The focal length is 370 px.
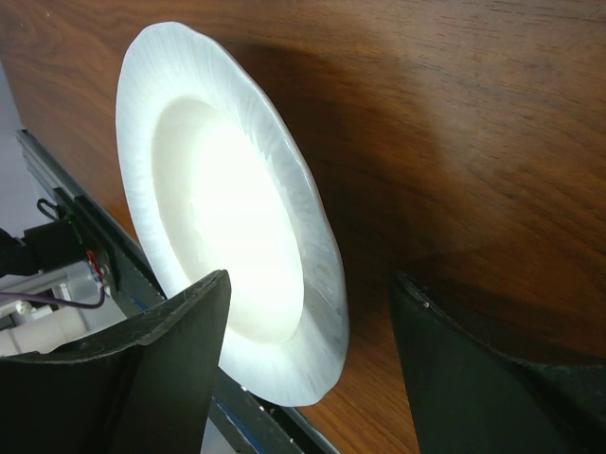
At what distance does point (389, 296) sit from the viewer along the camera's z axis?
0.483ft

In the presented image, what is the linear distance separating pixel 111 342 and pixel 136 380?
11mm

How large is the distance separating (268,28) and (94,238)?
16.20 inches

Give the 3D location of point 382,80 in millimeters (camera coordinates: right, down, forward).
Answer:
(24, -52, 126)

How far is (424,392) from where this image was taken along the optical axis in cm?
10.2

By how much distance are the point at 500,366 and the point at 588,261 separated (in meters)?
0.062

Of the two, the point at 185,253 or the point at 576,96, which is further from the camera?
the point at 185,253

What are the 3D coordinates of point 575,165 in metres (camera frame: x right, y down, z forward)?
(0.069, -0.017, 0.096)

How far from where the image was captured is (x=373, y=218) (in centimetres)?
14.9

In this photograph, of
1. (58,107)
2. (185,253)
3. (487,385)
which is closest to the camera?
(487,385)

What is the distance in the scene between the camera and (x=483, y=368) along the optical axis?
67mm

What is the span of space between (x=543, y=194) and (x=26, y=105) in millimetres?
675

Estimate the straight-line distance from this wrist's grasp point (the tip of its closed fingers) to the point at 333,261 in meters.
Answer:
0.034

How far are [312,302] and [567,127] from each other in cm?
9.2

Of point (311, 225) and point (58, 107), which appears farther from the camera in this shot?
point (58, 107)

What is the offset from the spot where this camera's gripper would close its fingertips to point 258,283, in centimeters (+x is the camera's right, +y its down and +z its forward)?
(-2.7, 0.9, 5.3)

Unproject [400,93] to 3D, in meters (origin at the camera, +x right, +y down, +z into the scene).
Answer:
(0.030, -0.046, 0.123)

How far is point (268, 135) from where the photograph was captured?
121 millimetres

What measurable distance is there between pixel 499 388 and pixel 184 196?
7.69 inches

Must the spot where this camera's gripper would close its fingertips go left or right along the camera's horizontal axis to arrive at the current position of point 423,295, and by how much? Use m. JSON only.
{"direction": "right", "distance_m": 0.035}

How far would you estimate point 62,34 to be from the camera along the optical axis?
32.9cm

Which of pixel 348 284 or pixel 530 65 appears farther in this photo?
pixel 348 284

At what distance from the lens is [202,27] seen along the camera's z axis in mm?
185

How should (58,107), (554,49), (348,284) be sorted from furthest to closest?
(58,107), (348,284), (554,49)

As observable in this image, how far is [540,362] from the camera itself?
0.051 meters

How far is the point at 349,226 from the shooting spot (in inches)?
6.31

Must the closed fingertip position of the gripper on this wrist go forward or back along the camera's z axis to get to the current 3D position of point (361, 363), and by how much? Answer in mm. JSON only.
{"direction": "forward", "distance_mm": 39}
